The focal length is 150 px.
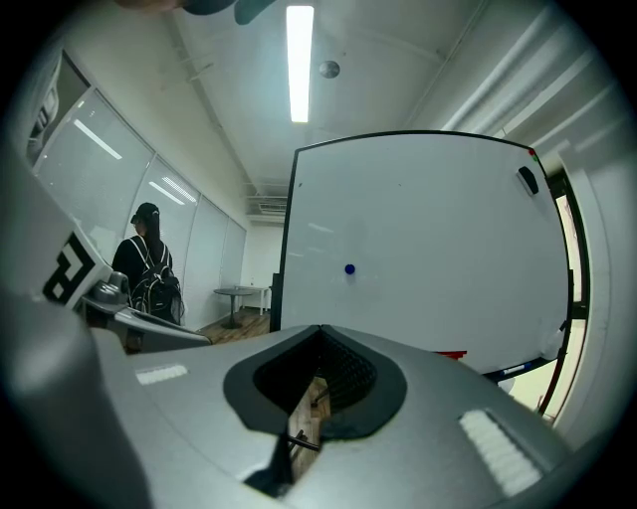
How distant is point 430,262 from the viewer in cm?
39.1

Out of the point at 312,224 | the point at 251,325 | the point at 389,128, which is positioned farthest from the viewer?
the point at 251,325

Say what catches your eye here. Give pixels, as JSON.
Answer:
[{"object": "backpack", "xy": [147, 269]}]

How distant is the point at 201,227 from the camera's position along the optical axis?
2.322 meters

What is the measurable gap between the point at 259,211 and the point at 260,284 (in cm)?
221.8

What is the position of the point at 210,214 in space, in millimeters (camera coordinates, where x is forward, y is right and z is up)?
(2535, -2154, 723)

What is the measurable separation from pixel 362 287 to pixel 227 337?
268.9 centimetres

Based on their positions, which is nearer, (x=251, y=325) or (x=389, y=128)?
(x=389, y=128)

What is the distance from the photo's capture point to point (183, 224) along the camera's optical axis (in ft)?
6.200

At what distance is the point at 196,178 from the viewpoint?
1.957 m

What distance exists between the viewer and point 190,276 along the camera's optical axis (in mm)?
2090

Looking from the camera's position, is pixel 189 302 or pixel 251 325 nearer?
pixel 189 302

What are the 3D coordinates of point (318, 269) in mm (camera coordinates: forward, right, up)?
(516, -6, -66)

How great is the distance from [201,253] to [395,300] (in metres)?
3.130

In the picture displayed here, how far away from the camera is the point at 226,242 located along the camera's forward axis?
10.435ft

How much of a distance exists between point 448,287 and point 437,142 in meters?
0.538

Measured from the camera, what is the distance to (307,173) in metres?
0.602

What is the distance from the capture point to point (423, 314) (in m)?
0.375
